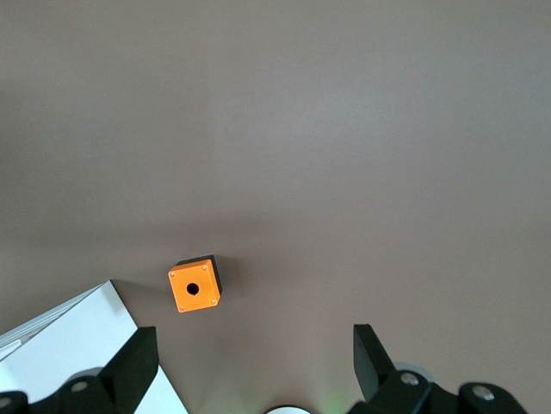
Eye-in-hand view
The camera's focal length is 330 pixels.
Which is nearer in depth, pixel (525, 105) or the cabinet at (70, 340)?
cabinet at (70, 340)

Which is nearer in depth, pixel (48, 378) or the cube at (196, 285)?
pixel (48, 378)

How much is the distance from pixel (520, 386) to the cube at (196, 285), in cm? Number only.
69.1

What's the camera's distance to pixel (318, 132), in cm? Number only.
60.2

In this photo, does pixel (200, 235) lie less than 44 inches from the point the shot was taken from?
Yes

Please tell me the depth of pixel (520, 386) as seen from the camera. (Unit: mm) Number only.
683

